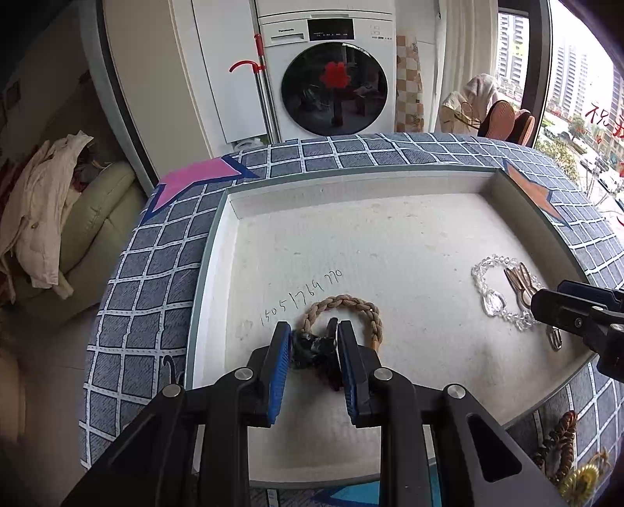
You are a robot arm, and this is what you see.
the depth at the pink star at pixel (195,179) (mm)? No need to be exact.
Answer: ~295 mm.
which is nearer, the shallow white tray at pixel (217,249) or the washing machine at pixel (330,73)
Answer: The shallow white tray.
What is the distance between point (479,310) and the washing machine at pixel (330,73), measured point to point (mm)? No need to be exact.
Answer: ~1107 mm.
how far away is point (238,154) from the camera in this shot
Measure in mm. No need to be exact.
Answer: ~313 mm.
